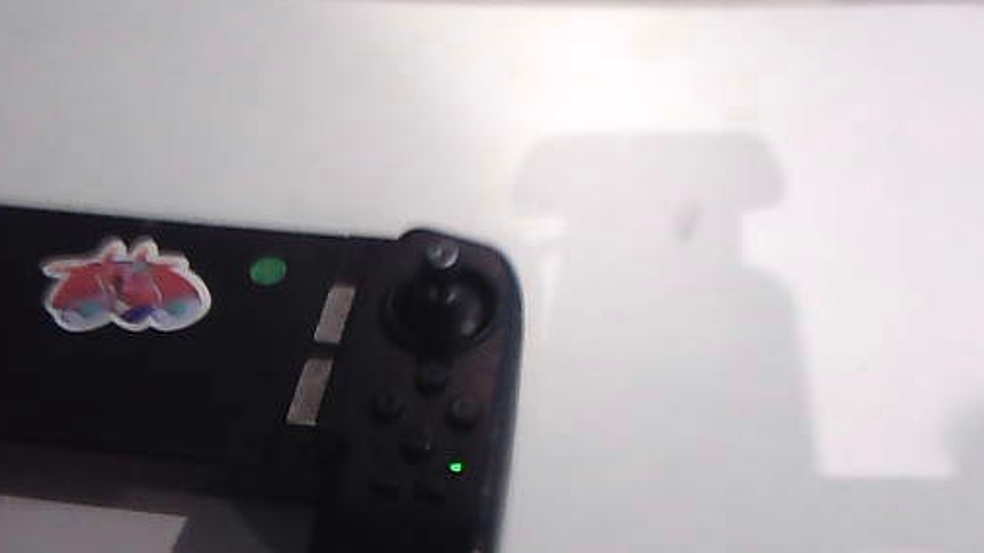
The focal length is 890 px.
Along whichever side is longest, how long is the red sticker near column 123, row 290? (in centimeters)
=> 4.3 centimetres.
